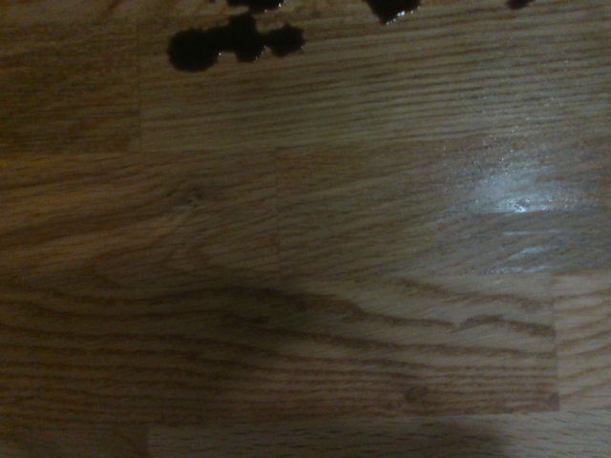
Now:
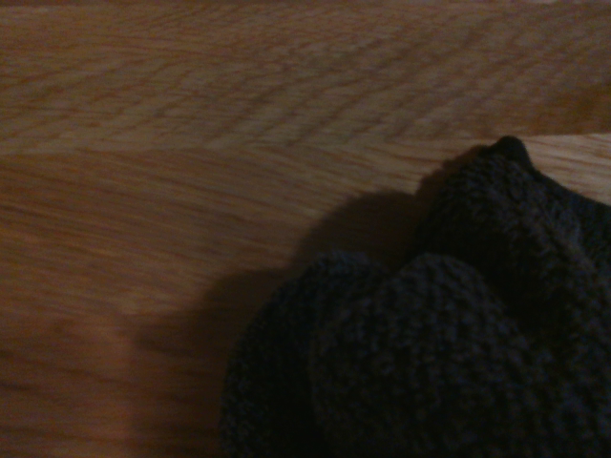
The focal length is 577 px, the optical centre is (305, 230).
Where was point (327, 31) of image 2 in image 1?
out of view
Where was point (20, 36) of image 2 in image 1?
out of view
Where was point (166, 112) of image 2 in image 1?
out of view
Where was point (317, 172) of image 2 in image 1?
out of view
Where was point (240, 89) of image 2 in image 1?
out of view
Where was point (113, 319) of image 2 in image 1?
out of view
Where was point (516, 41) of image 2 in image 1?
out of view
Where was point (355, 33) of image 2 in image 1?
out of view
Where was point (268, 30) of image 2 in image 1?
out of view
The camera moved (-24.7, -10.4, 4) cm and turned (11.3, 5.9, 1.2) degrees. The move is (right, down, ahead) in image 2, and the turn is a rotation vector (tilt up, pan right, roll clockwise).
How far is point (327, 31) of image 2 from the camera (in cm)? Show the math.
In image 1: out of view, so can't triangulate
Depth by eye ~ 19.3 cm
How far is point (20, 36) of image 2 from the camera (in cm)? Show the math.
In image 1: out of view, so can't triangulate
Depth by eye ~ 18.1 cm
